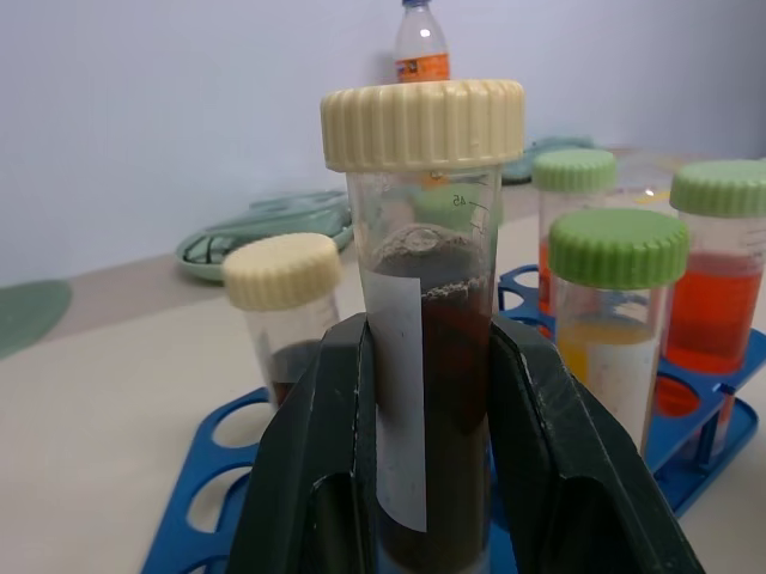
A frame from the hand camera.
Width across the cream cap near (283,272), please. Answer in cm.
approximately 3.5 centimeters
